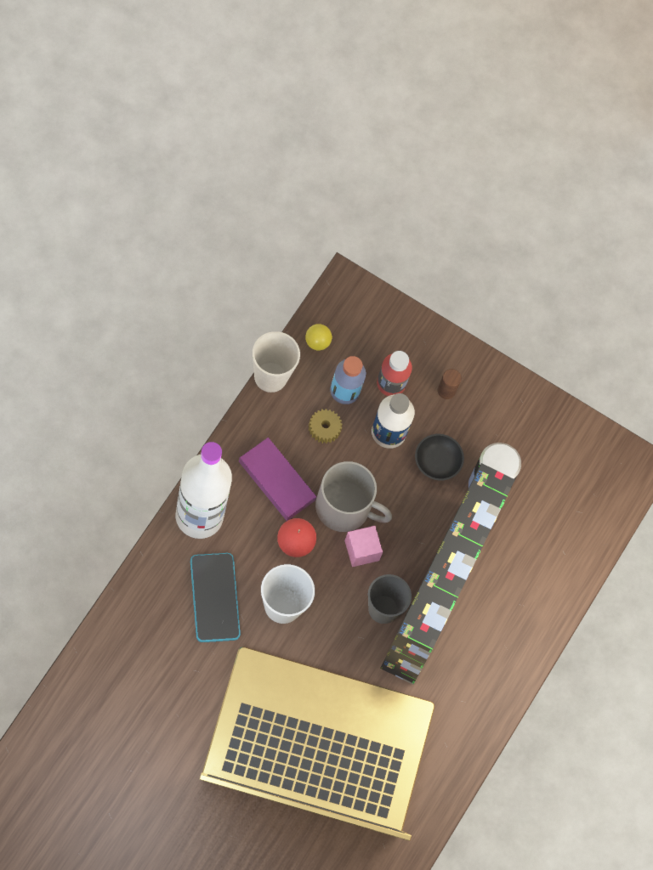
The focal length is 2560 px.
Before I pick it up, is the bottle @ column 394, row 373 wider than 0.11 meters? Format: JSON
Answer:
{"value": false}
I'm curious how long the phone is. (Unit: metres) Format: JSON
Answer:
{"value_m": 0.14}
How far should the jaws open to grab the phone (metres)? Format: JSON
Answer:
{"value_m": 0.07}
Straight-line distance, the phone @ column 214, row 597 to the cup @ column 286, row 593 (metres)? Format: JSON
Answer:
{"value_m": 0.11}
